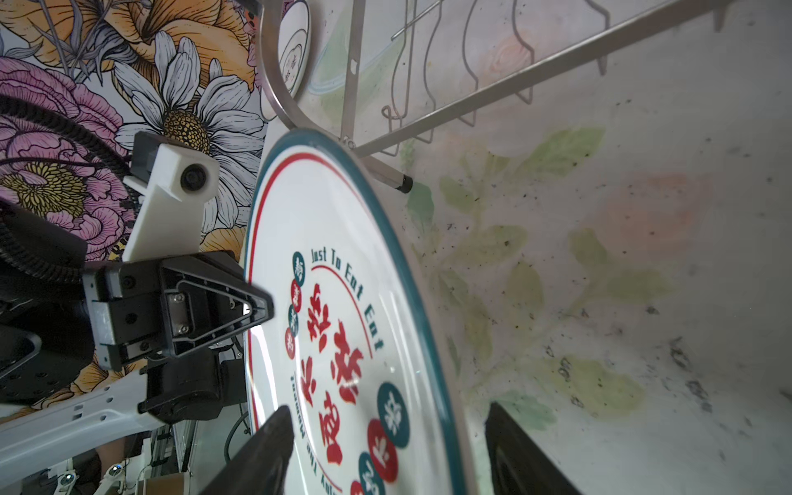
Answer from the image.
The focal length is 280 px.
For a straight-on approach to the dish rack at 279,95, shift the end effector 3 inches to the left and 4 inches up.
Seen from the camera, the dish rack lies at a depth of 7 inches.
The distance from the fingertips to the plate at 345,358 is 1 inch.
